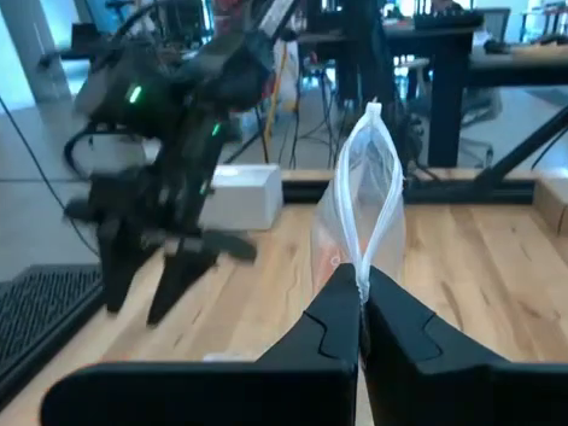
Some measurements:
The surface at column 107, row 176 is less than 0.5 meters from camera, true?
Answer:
Yes.
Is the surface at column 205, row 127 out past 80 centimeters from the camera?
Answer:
No.
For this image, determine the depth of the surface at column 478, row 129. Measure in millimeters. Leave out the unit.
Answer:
3160
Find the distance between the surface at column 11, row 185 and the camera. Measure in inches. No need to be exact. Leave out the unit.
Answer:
137
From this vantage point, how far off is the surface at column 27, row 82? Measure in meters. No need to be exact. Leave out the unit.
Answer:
4.90
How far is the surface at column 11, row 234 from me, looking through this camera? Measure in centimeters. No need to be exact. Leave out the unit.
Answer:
258
